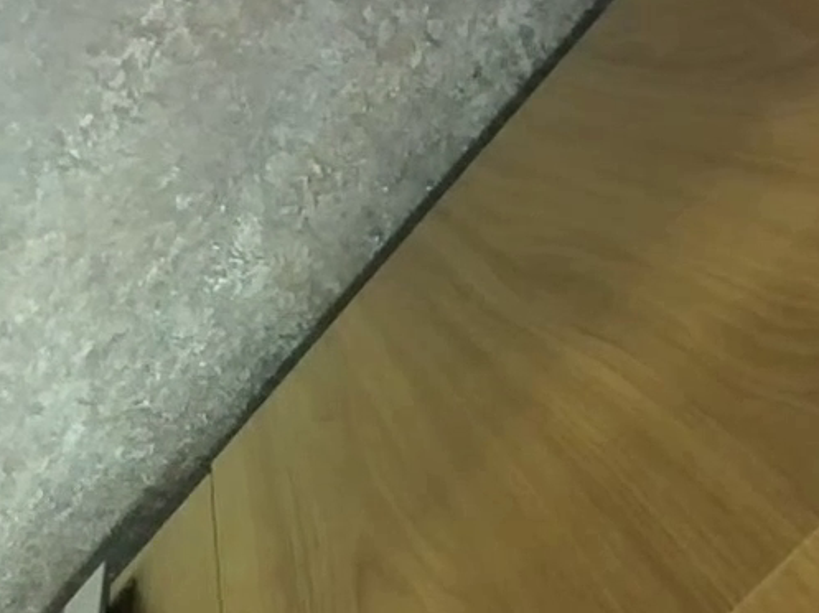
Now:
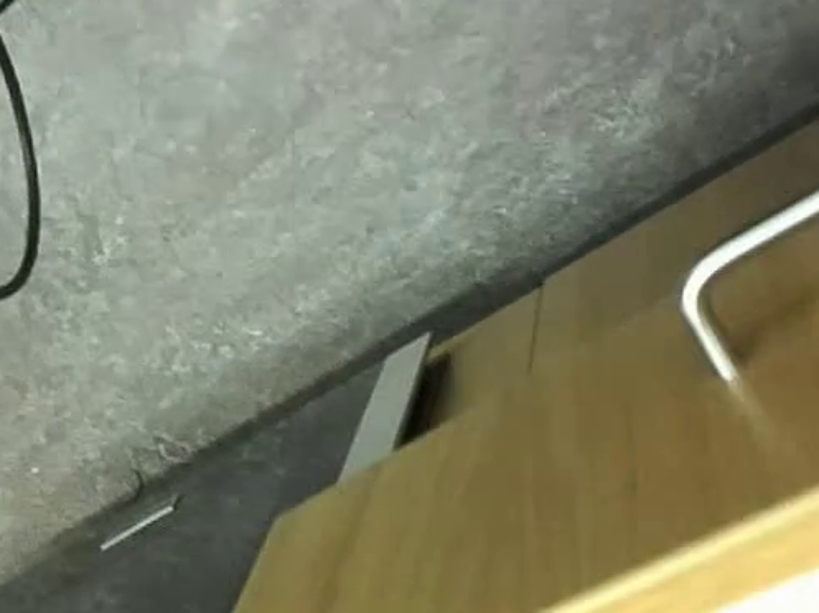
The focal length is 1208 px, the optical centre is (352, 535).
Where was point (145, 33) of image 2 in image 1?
out of view
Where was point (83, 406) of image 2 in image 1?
out of view
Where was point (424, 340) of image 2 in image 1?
[100, 575]
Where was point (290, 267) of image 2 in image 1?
out of view
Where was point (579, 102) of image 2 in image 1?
[183, 268]
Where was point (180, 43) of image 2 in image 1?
out of view
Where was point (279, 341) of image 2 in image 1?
out of view
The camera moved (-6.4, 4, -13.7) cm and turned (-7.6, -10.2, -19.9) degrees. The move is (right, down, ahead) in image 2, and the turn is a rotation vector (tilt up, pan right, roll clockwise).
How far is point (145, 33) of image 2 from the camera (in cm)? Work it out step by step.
In image 1: out of view, so can't triangulate
Depth by eye ≈ 105.4 cm
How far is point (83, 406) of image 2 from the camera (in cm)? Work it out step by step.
In image 1: out of view, so can't triangulate
Depth by eye ≈ 125.3 cm
